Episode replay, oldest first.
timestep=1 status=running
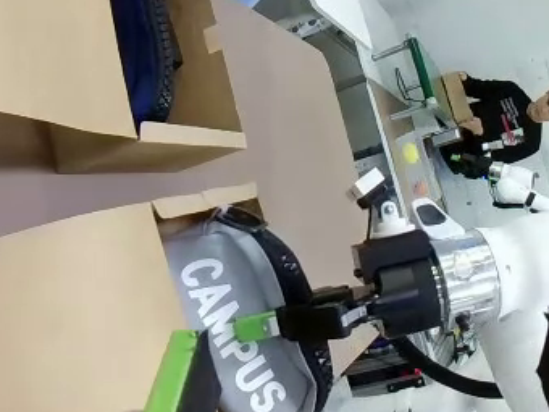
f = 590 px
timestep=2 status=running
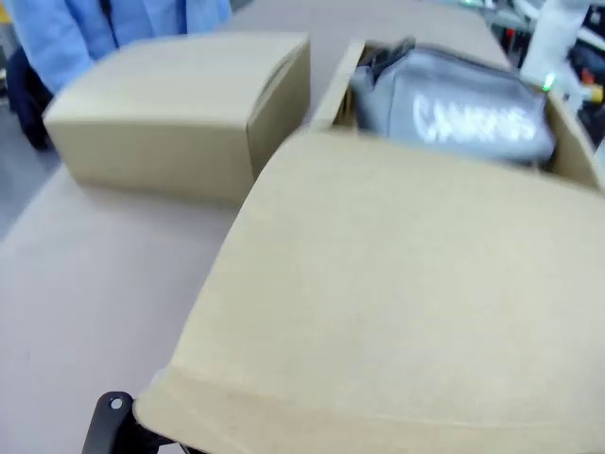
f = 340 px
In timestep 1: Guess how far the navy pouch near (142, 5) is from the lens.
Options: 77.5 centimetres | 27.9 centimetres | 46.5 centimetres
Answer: 46.5 centimetres
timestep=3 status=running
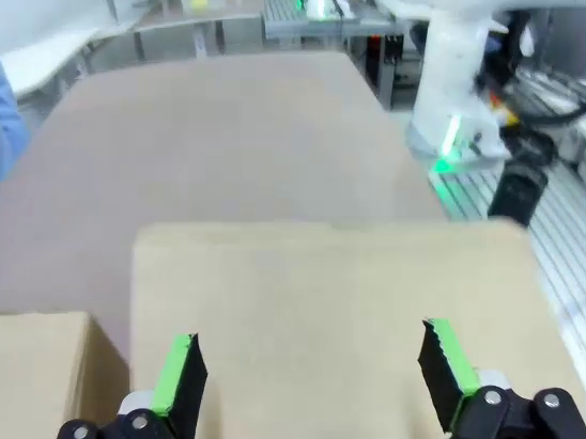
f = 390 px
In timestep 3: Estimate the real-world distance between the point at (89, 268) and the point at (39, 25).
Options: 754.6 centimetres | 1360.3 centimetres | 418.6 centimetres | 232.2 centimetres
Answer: 232.2 centimetres
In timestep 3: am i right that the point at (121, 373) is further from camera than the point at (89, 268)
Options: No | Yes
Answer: No
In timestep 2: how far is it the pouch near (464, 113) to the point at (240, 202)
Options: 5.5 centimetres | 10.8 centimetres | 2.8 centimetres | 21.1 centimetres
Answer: 21.1 centimetres
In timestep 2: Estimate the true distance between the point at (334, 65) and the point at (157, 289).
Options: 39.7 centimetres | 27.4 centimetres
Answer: 39.7 centimetres
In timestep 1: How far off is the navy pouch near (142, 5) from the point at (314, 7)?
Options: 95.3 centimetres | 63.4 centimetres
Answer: 95.3 centimetres
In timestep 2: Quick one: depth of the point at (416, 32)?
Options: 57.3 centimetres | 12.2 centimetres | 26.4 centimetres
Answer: 57.3 centimetres
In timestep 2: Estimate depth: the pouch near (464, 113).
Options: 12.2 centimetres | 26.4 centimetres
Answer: 26.4 centimetres
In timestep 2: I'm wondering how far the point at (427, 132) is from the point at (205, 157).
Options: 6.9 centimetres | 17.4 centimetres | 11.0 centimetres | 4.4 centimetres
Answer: 17.4 centimetres
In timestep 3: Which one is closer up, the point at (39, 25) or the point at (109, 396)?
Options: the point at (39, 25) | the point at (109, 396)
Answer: the point at (109, 396)
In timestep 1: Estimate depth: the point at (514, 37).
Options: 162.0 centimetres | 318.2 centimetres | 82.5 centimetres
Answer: 318.2 centimetres
